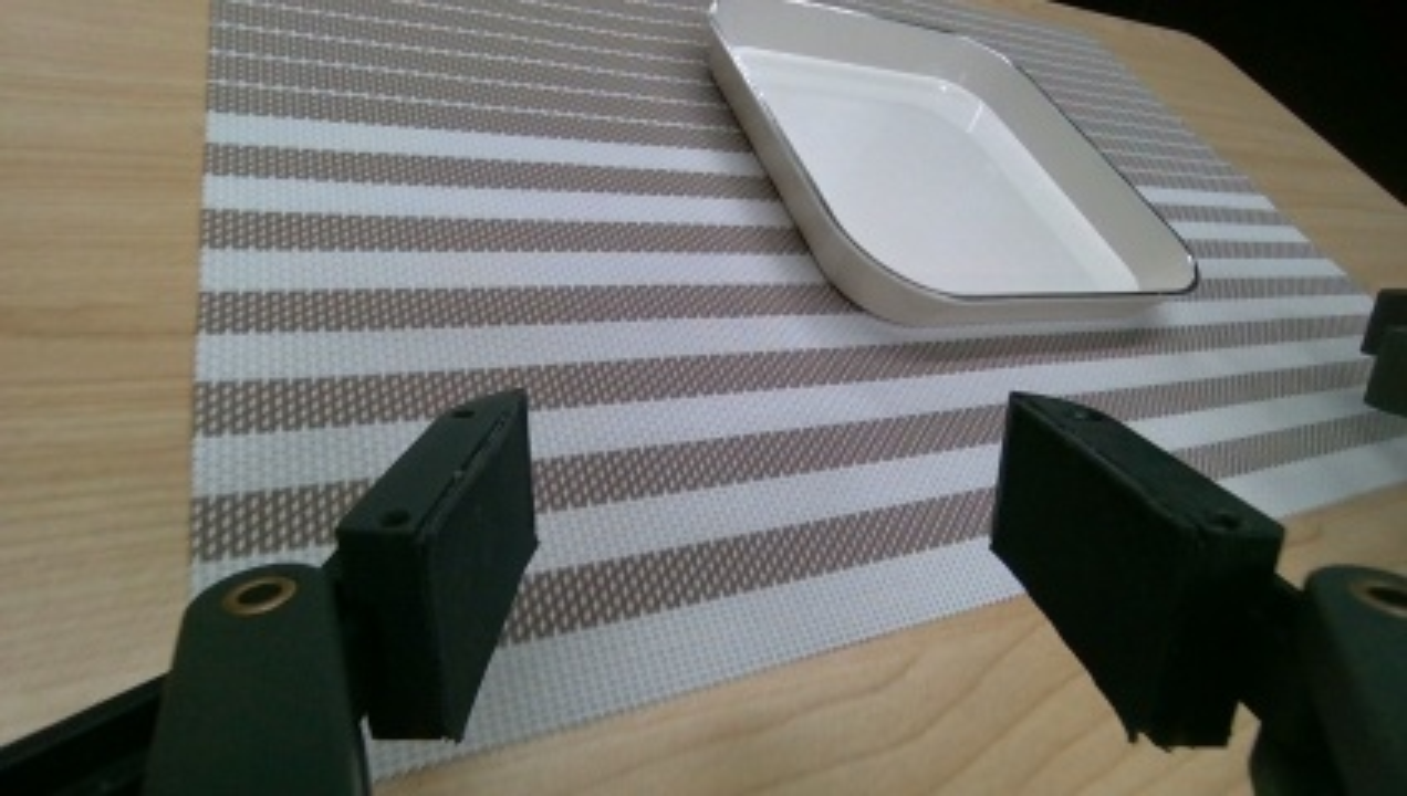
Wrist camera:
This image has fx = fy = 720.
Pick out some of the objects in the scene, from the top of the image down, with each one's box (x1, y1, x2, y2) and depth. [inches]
striped placemat: [192, 0, 1407, 776], 6.6 in
white enamel tray: [710, 0, 1198, 325], 10.2 in

